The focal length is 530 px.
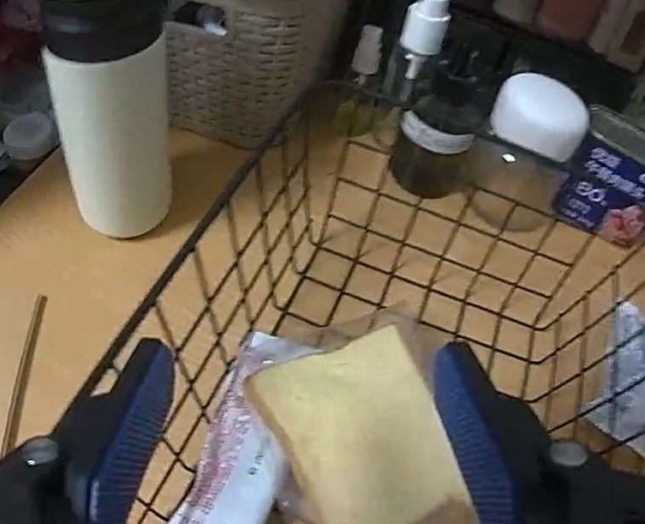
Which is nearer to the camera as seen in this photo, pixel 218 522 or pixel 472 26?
pixel 218 522

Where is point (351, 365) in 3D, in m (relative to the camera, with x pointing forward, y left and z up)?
(0.245, -0.014, -0.049)

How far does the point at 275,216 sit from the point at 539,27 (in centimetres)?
25.7

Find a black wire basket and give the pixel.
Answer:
(222, 211)

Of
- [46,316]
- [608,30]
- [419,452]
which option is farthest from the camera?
[608,30]

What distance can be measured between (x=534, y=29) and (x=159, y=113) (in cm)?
29.5

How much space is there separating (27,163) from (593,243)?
1.526ft

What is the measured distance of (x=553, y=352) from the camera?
1.061ft

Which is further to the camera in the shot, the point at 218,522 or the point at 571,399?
the point at 571,399

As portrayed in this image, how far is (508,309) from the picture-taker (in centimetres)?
34.6

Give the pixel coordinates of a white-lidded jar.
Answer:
(530, 151)

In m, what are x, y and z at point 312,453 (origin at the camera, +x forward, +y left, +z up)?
(0.214, 0.004, -0.081)

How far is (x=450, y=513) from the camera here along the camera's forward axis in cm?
19.5

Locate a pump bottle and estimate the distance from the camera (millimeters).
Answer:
[426,25], 337 millimeters

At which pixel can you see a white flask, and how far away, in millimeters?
(110, 91), 235 millimeters

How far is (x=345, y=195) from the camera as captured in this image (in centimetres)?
38.8

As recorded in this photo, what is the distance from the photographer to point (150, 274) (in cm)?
31.9

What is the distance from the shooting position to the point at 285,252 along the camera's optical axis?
1.136 ft

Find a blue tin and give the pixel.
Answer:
[616, 185]

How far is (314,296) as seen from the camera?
0.331 m

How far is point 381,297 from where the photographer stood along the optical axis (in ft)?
1.102

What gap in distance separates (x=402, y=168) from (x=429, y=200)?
3.4 centimetres
